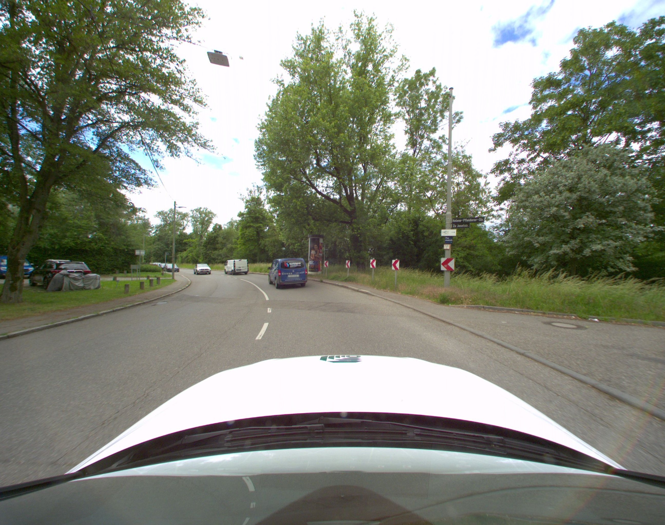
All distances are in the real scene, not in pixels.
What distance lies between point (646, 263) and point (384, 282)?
1588 cm

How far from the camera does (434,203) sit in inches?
694

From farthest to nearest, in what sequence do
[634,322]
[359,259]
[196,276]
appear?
[196,276] > [359,259] > [634,322]

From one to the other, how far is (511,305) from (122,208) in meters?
16.0

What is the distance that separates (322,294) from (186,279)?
2169 cm

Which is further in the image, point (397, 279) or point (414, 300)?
point (397, 279)

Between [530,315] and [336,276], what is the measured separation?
44.5ft

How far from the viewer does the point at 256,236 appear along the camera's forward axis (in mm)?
47610

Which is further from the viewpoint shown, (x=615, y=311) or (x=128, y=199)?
(x=128, y=199)

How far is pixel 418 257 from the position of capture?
20.2 m

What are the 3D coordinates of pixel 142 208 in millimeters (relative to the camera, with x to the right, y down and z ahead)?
(-9408, -2519, 12005)

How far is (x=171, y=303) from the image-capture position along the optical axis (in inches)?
448

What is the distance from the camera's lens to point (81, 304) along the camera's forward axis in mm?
10241

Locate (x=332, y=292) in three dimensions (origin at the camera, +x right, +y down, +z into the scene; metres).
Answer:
(-0.25, 1.57, 12.68)

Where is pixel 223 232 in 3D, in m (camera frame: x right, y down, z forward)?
(-26.17, -6.62, 57.53)

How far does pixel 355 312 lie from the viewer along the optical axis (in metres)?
7.50

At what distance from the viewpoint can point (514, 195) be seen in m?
12.3

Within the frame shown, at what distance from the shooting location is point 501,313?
23.4 ft

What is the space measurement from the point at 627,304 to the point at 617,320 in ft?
2.63

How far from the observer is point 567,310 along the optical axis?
711cm

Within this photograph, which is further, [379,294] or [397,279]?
[397,279]

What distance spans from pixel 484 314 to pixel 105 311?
1262cm

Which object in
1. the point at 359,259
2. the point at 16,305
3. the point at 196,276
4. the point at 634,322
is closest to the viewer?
the point at 634,322
